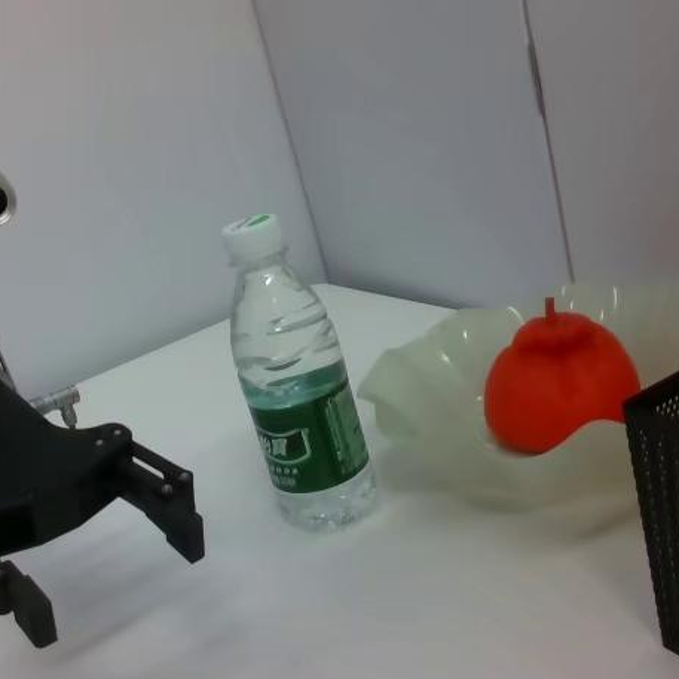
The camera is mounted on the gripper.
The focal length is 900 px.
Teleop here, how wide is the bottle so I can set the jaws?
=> 58 millimeters.
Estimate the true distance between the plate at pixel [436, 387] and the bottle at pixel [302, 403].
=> 139 millimeters.
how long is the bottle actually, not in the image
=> 181 millimeters.
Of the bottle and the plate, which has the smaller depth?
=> The bottle.
